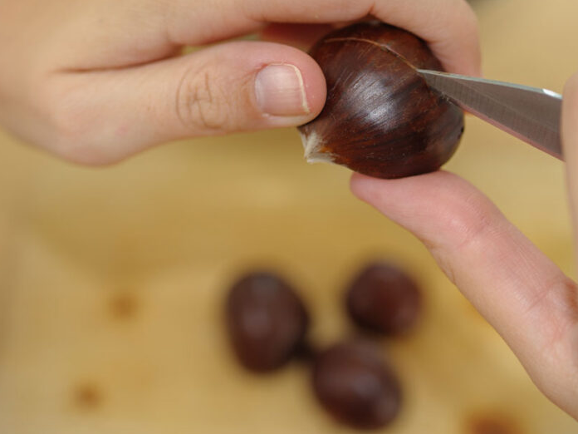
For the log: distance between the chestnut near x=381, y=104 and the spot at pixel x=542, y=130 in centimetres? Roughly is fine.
3 cm
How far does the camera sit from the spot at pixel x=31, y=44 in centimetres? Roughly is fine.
21 cm
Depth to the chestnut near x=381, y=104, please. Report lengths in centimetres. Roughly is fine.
19 cm
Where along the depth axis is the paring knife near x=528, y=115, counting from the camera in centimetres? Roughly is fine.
17 cm
